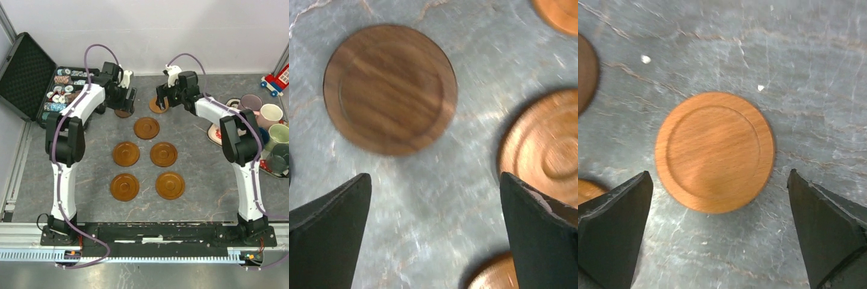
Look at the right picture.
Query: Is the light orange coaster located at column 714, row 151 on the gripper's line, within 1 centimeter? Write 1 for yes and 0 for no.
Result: 0
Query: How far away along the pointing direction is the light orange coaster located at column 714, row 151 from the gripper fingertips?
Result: Still 1.6 inches.
